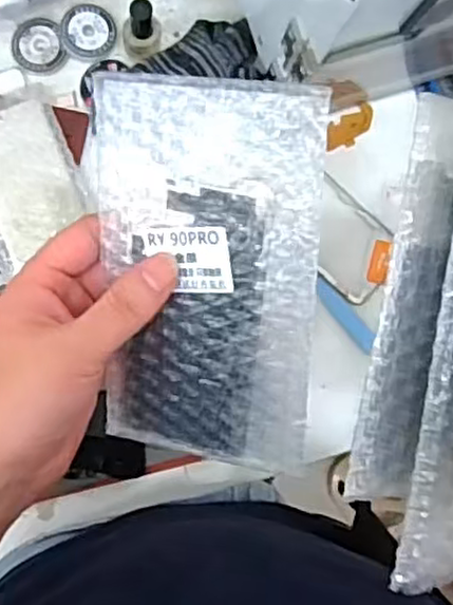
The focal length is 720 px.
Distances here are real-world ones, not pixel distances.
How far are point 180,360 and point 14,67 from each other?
37.3cm

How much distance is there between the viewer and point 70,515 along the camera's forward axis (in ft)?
1.93

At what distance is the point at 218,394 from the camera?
343mm

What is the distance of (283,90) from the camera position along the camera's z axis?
0.906ft

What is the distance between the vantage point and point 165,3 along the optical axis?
604 mm

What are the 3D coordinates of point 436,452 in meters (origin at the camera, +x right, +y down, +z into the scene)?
(0.087, 0.062, 0.315)

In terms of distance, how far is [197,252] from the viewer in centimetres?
31.4

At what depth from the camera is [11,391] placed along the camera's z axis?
0.30m

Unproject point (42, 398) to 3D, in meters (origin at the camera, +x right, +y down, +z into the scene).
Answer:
(-0.077, 0.040, 0.301)

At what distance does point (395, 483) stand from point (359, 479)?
1.8 cm

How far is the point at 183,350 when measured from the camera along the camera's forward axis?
336 mm

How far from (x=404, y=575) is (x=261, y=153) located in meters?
0.19

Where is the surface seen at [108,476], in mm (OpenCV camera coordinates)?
(-96, 138, 587)

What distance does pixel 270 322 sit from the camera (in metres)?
0.32

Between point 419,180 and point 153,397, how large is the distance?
0.16 meters

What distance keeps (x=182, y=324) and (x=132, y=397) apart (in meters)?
0.06

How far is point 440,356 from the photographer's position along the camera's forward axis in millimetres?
306
